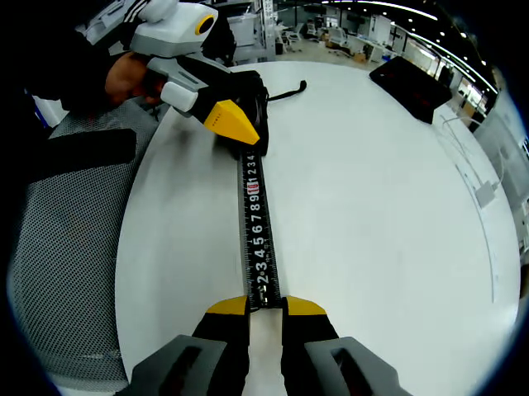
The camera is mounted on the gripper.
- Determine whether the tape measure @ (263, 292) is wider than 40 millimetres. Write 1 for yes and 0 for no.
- 0
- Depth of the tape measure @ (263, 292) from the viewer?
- Somewhere near 10.6 centimetres.
